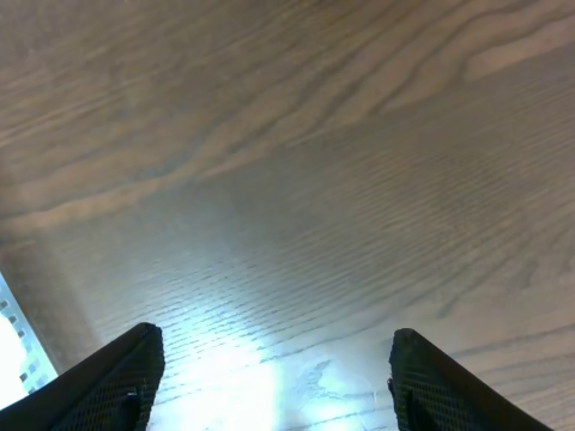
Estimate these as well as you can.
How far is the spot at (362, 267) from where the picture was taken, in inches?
Maybe 12.7 in.
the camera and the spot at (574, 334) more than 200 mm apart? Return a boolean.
true
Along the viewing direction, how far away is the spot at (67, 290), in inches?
Close to 12.2 in.
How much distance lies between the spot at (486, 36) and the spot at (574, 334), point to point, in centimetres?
roughly 26.2 cm
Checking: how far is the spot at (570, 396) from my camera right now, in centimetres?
35.0 cm.
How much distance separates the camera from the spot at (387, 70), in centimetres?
The spot at (387, 70) sits about 30.0 cm away.
